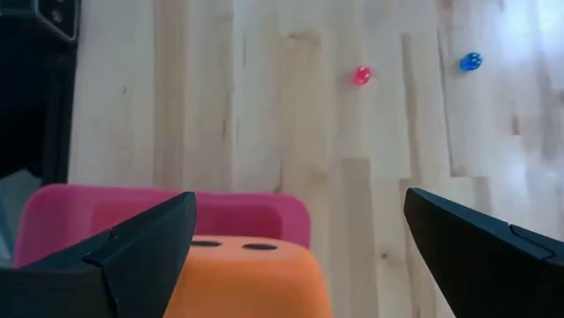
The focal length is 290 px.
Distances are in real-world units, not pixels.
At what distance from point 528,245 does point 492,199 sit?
285 millimetres

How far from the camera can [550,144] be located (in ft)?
1.03

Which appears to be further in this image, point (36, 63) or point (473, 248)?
point (36, 63)

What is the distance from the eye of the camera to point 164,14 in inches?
10.87

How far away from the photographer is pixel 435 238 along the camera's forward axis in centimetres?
9.0

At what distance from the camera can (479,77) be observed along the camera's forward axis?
31.4 cm

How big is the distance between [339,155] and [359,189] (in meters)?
0.04

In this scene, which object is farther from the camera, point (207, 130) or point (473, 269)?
point (207, 130)

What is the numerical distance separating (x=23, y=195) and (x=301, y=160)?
0.808 feet

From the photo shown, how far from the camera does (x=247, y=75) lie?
28.0cm

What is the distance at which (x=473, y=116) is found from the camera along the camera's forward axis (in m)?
0.31

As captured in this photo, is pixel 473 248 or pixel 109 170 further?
pixel 109 170

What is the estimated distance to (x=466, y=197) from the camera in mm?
295

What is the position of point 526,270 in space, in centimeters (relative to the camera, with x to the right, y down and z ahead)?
(5.2, 2.4, 6.1)

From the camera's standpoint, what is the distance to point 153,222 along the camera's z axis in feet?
0.26

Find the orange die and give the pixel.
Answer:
[251, 279]

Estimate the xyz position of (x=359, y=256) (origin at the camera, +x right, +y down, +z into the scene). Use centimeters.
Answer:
(7.3, 9.2, 27.3)

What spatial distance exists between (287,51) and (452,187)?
8.58 inches
